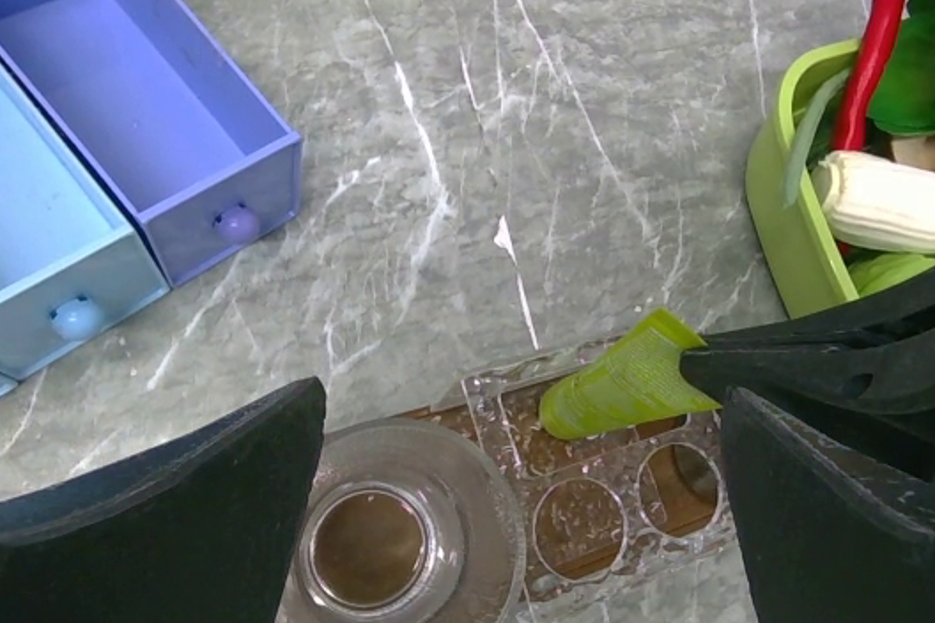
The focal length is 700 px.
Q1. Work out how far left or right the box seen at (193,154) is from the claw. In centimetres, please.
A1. 18.0 centimeters left

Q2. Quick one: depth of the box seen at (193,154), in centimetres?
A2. 35.5 centimeters

